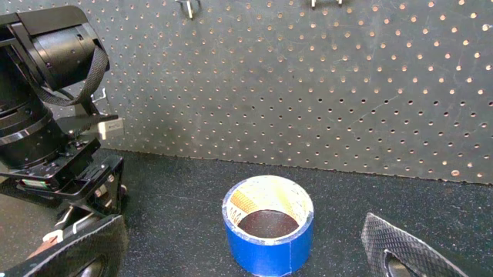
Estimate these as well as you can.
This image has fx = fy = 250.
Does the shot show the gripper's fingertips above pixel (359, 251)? yes
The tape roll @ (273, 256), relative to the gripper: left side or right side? right
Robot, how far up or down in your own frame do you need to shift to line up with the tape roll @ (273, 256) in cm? down 12.2 cm
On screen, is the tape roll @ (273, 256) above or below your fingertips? below
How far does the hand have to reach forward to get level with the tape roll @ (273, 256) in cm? around 7.5 cm
